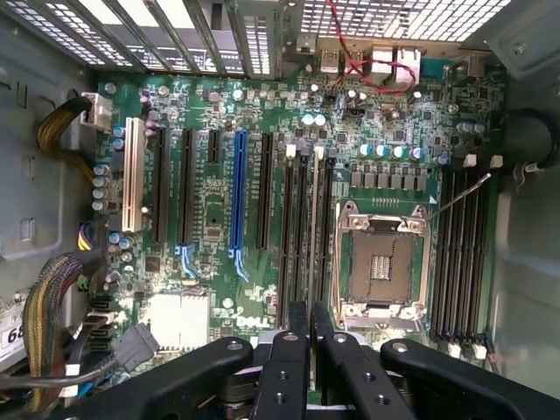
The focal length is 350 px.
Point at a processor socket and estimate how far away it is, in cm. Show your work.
Location: (382, 263)
Edge pixels: (379, 317), (383, 215)
Size in pixels = √((383 - 379)² + (317 - 215)²) = 102 px
Actual size ≈ 8.2 cm
Depth = focal length · actual size / size in pixels = 350 · 8.2 / 102 = 28.1 cm
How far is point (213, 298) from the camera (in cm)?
27.5
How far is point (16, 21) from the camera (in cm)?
19.3
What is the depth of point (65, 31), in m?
0.20
